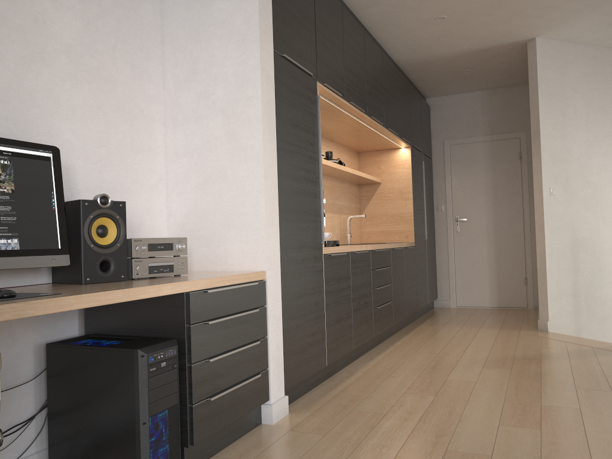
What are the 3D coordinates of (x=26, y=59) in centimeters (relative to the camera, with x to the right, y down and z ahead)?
(-111, -68, 211)

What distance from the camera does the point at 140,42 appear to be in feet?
8.97

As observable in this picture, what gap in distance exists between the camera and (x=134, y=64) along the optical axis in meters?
2.68

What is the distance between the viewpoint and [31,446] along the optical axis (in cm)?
206

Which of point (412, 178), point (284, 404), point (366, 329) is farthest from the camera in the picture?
point (412, 178)

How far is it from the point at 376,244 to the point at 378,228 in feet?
3.62

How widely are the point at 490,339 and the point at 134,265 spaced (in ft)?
11.0

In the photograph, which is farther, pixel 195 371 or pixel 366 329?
pixel 366 329

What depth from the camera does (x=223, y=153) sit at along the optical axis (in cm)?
273

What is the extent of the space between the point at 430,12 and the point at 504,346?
2.74 m

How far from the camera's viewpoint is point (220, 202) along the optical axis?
2732mm

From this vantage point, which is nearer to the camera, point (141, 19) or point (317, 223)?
point (141, 19)

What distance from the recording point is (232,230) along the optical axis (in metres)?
2.70

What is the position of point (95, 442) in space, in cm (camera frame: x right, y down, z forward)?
(-76, 78, 193)

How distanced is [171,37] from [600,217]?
429cm

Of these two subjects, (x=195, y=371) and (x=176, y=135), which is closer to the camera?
(x=195, y=371)

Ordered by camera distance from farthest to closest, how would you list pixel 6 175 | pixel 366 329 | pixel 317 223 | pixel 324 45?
pixel 366 329 > pixel 324 45 > pixel 317 223 > pixel 6 175

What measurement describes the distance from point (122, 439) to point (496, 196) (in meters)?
5.63

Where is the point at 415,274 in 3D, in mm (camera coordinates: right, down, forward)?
(1173, 483, 5669)

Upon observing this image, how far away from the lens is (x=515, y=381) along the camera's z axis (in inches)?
126

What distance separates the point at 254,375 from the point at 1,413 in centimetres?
103

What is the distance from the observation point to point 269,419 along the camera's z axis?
259cm

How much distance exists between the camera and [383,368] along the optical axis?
3.65 metres
